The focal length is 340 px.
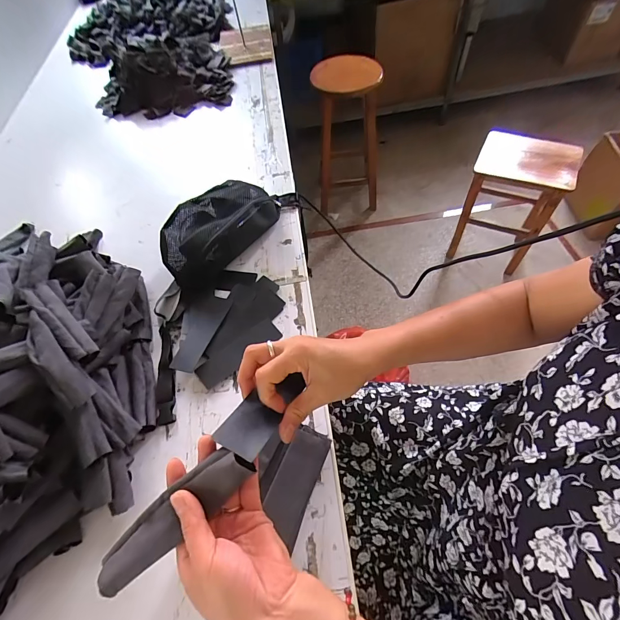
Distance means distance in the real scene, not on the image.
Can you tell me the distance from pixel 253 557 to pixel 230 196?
1.894 ft

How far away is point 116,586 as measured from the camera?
0.898ft

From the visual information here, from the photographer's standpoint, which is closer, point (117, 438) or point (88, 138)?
point (117, 438)

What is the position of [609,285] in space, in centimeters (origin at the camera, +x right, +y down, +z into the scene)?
(25.6, -2.1, 29.1)

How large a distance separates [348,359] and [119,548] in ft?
0.833

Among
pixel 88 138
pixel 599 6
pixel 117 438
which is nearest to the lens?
pixel 117 438

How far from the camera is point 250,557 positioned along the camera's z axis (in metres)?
0.271

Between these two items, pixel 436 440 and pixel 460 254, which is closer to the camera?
pixel 436 440

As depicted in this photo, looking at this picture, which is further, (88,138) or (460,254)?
(460,254)

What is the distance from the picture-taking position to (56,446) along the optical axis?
43.7cm

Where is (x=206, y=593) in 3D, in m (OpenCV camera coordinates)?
(-0.074, 0.202, 0.243)

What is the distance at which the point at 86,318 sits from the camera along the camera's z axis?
0.502m

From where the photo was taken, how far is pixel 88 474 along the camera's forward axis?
441mm

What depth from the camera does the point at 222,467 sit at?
0.283 meters

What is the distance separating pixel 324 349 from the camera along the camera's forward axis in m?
0.326

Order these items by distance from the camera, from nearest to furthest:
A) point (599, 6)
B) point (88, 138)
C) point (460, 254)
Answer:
point (88, 138)
point (460, 254)
point (599, 6)

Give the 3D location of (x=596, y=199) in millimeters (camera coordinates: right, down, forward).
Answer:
(1310, -505, 1557)

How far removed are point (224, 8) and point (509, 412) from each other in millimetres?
1507

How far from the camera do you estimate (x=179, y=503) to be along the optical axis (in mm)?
282

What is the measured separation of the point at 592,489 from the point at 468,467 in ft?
0.772

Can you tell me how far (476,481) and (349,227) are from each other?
4.901 feet

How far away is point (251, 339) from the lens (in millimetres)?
586

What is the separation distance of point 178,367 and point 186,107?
0.811 m
